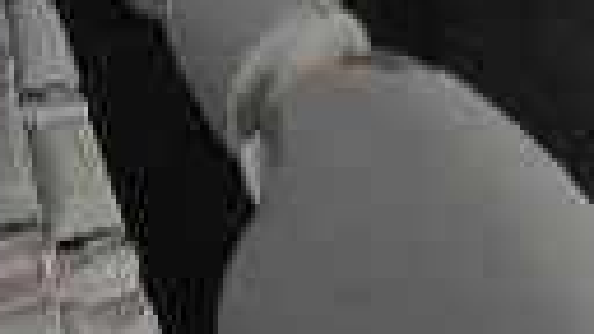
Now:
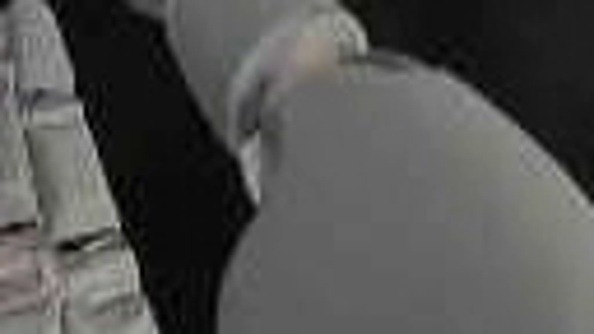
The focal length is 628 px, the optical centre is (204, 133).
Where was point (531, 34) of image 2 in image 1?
[515, 32]
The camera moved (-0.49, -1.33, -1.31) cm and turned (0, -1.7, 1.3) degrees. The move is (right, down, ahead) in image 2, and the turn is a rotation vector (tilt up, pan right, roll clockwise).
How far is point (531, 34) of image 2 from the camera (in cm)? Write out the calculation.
Match in image 1: (515, 32)
Lens distortion: too large to triangulate
Estimated depth ≈ 93.4 cm
